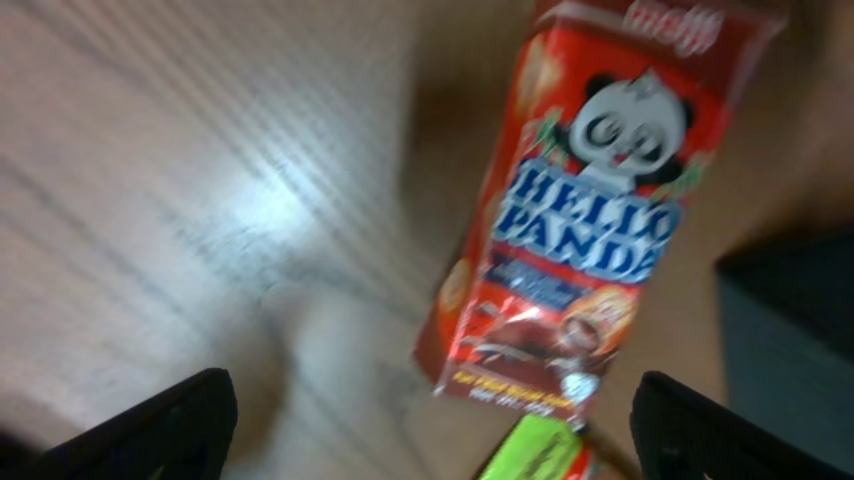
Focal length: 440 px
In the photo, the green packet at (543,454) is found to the right of the gripper.
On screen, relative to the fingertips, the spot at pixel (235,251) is higher.
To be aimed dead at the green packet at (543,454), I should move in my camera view down.
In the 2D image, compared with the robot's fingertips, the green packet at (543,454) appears lower.
